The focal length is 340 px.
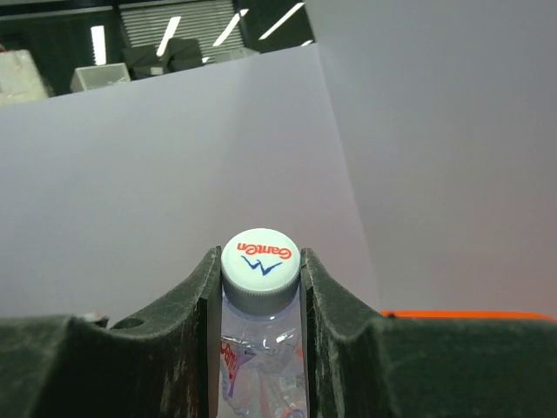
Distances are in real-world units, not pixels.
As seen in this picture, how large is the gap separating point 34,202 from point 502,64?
927mm

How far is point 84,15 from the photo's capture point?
2252 mm

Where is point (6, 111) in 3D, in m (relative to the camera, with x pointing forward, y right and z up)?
(0.670, -0.546, 0.200)

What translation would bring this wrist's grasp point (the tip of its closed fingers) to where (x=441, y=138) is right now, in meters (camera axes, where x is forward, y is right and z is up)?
(0.571, 0.347, 0.174)

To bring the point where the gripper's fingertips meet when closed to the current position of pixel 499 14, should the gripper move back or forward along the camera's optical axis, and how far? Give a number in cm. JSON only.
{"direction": "forward", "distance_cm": 40.4}

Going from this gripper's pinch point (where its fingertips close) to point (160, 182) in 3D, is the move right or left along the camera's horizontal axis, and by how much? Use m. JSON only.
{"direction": "left", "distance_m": 0.279}

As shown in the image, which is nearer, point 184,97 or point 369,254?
point 184,97

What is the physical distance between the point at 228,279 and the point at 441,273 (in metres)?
0.834

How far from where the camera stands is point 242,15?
2.771 m

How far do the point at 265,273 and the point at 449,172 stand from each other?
711 millimetres

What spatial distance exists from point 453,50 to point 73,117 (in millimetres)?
778

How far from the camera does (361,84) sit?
34.37 inches

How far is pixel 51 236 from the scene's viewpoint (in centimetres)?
72.2

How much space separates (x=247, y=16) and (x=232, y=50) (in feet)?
1.019

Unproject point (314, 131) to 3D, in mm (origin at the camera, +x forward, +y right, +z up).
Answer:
(960, 94, 224)

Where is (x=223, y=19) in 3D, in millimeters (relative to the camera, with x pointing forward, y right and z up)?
(2723, -467, 1545)

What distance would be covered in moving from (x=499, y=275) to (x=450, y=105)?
36.0cm

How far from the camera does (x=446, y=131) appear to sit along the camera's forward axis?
0.702 meters

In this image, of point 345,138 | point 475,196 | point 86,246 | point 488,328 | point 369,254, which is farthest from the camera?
point 369,254

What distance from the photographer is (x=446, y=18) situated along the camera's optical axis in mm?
630

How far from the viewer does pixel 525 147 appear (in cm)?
57.7

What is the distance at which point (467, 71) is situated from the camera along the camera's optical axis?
24.61 inches

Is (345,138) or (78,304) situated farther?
(345,138)

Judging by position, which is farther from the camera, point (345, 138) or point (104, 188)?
point (345, 138)

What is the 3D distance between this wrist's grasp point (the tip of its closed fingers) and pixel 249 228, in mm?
762

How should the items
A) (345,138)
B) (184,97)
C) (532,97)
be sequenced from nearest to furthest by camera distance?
(532,97), (184,97), (345,138)

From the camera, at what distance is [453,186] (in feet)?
2.393
